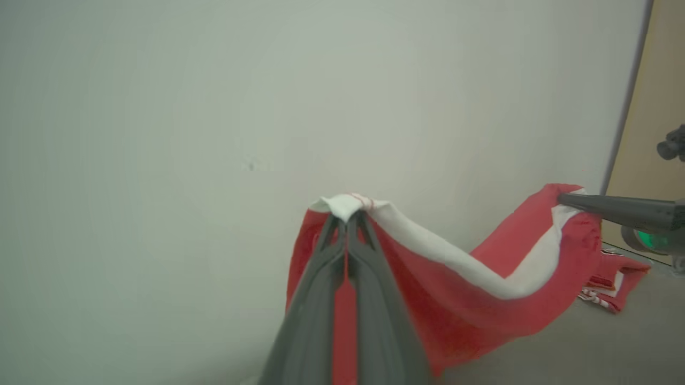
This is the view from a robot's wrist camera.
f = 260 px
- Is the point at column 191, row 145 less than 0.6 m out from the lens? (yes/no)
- Yes.
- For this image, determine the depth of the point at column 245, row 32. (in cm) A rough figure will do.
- 35 cm.
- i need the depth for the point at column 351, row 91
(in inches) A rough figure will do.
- 17 in.
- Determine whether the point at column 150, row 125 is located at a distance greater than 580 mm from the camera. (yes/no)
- No.
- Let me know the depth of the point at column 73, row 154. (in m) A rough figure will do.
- 0.29 m.
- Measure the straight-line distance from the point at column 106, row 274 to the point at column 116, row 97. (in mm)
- 228 mm.
